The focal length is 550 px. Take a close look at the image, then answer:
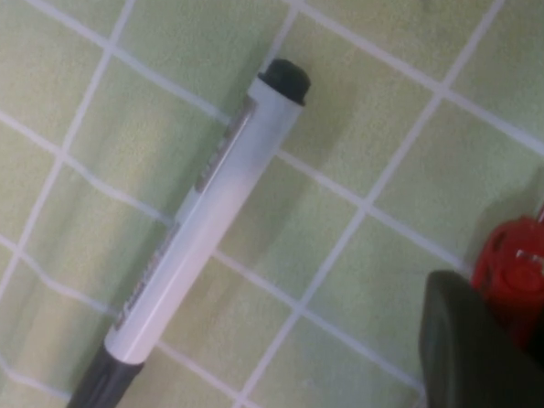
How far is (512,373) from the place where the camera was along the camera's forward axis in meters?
0.074

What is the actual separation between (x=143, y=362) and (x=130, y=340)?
1.1 centimetres

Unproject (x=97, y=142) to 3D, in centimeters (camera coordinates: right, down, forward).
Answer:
(-5.9, -2.1, 18.7)

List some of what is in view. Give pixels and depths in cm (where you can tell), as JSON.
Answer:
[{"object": "marker", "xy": [201, 244], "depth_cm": 17.3}, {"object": "red pen", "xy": [517, 263]}]

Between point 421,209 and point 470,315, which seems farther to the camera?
point 421,209

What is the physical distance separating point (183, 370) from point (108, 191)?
0.223ft

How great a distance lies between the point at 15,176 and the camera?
0.647 feet

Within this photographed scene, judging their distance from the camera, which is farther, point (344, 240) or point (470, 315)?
point (344, 240)

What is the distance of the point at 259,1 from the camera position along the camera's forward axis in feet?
0.549

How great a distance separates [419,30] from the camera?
160 mm

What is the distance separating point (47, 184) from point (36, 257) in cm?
2.8

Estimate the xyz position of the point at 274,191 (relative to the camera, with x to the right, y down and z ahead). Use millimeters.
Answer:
(1, -4, 177)

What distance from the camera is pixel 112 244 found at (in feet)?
0.634

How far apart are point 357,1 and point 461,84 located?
0.126ft

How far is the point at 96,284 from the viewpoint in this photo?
0.197m

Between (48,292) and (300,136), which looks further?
(48,292)

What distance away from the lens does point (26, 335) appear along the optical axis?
209 millimetres

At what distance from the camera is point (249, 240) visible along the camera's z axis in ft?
0.596
